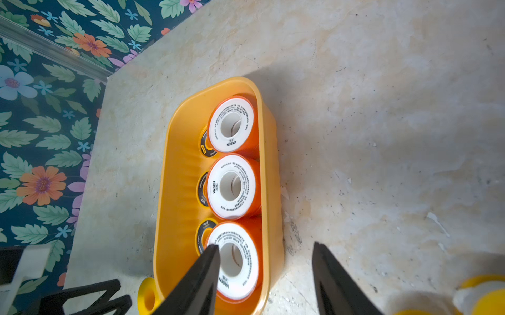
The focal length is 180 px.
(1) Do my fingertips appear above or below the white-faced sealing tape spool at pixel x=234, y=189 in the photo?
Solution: The fingertips appear below the white-faced sealing tape spool at pixel x=234, y=189 in the photo.
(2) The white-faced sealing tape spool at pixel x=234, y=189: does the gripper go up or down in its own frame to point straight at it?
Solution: In the gripper's own frame, pointing straight at the white-faced sealing tape spool at pixel x=234, y=189 requires the gripper to move down.
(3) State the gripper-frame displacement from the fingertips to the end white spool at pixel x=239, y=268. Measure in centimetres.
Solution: 2.0 cm to the left, 8.7 cm down and 4.8 cm forward from the fingertips.
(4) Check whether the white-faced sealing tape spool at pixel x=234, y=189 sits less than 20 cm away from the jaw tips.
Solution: yes
